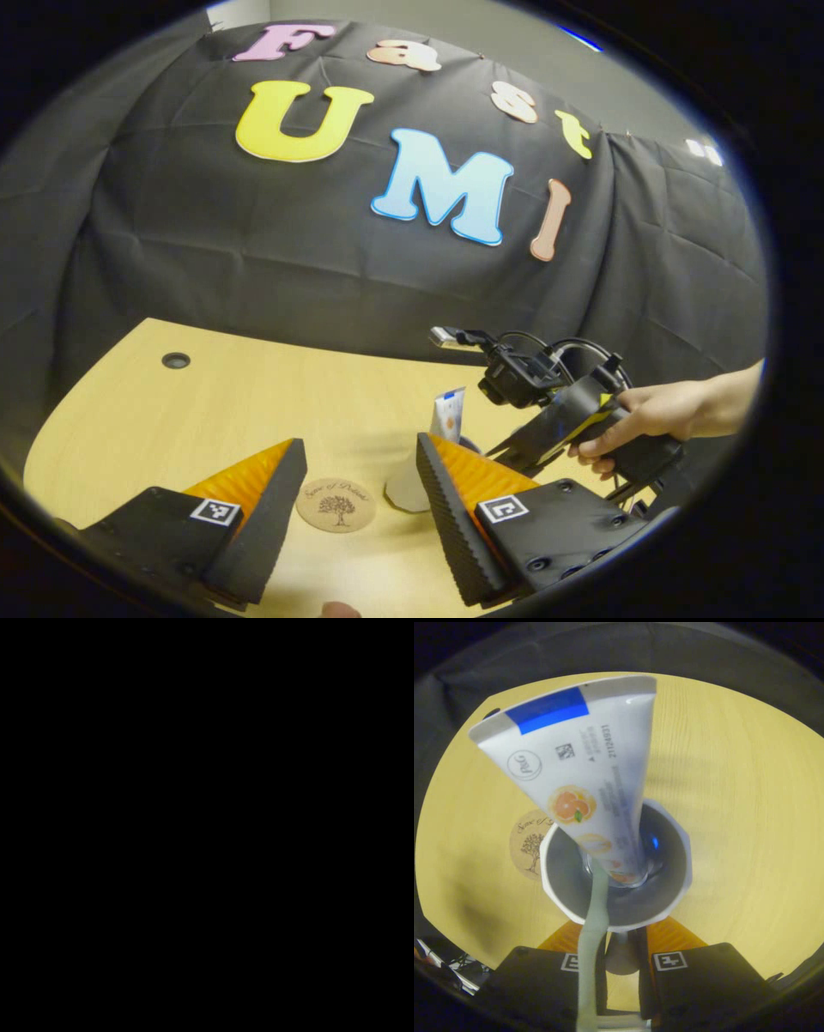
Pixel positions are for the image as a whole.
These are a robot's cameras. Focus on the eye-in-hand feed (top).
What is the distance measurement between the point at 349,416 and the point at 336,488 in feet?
0.62

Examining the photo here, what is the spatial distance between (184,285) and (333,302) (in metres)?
0.47

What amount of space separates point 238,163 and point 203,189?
0.13 meters

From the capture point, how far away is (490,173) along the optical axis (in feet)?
2.71

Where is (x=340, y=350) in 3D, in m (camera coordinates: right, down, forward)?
(-0.219, 0.148, 0.827)

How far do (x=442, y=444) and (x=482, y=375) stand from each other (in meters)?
0.80

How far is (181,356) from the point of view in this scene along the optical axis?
0.44m

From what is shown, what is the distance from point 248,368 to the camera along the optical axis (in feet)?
1.68

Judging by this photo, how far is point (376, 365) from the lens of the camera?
73.5 cm

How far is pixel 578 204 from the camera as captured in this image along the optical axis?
99.9cm

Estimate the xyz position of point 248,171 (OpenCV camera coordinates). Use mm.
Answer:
(-431, -448, 571)

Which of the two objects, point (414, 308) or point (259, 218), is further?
point (414, 308)

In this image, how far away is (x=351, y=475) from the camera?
1.121 ft

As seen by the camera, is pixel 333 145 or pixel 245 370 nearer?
pixel 245 370

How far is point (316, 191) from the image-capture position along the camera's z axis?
66.5cm

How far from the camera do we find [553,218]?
95.9 cm

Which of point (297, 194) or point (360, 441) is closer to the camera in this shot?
point (360, 441)
